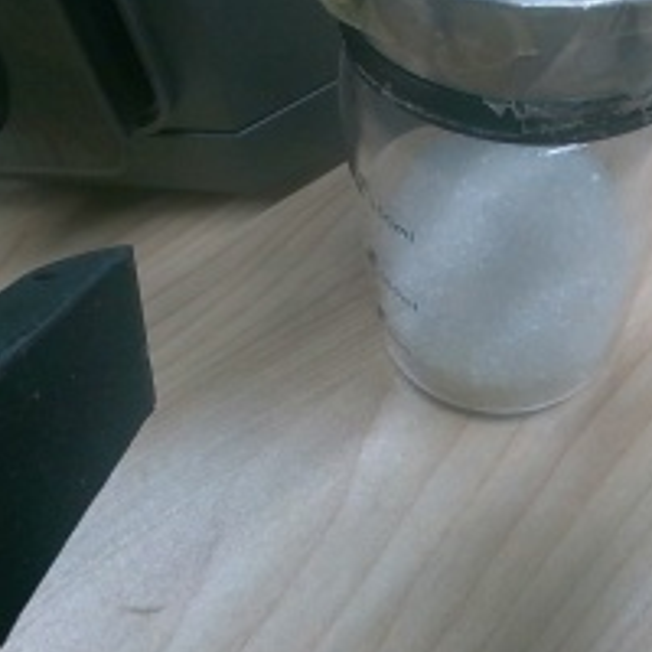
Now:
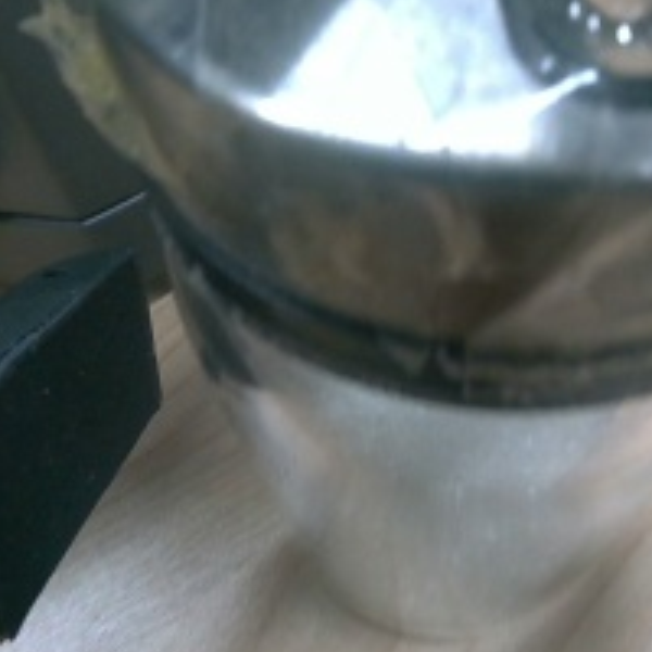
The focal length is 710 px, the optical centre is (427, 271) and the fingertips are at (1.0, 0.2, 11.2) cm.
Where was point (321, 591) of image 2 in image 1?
[412, 390]
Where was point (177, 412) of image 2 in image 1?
[299, 279]
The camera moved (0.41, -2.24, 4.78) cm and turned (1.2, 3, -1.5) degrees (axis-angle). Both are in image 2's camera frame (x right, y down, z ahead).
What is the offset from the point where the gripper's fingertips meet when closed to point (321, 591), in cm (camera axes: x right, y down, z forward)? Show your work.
Match in image 1: (412, 390)
Lens distortion: small
Corrected for the turn = (412, 390) rotated by (-1.2, -3, 1.5) degrees = (371, 405)
Disparity in y = 405 - 591 = -186 px
Pixels from centre = 405 - 271 = 134 px
Depth = (focal length × move down - pixels from centre × move ahead) / disparity = (710 × (-2.24) - 134 × 4.78) / (-186) = (-1590.4 - 640.52) / (-186) = -2230.92 / (-186) = 12.0 cm
Right of the camera = (x - centre x) × depth / focal length = (321 - 427) × 12.0 / 710 = -1.8 cm
Down from the camera = (y - centre y) × depth / focal length = (591 - 271) × 12.0 / 710 = 5.4 cm
Offset = (right, down, depth) - fingertips = (-1.8, 5.4, 12.0) - (1.0, 0.2, 11.2) = (-2.8, 5.2, 0.8) cm
Between the fingers? no
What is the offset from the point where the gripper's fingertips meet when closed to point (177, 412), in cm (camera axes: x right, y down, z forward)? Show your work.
Match in image 1: (299, 279)
Lens distortion: small
Corrected for the turn = (299, 279) rotated by (-1.2, -3, 1.5) degrees = (260, 290)
Disparity in y = 290 - 412 = -122 px
Pixels from centre = 290 - 271 = 19 px
Depth = (focal length × move down - pixels from centre × move ahead) / disparity = (710 × (-2.24) - 19 × 4.78) / (-122) = (-1590.4 - 90.82) / (-122) = -1681.22 / (-122) = 13.8 cm
Right of the camera = (x - centre x) × depth / focal length = (177 - 427) × 13.8 / 710 = -4.9 cm
Down from the camera = (y - centre y) × depth / focal length = (412 - 271) × 13.8 / 710 = 2.7 cm
Offset = (right, down, depth) - fingertips = (-4.9, 2.7, 13.8) - (1.0, 0.2, 11.2) = (-5.9, 2.5, 2.6) cm
Between the fingers? no
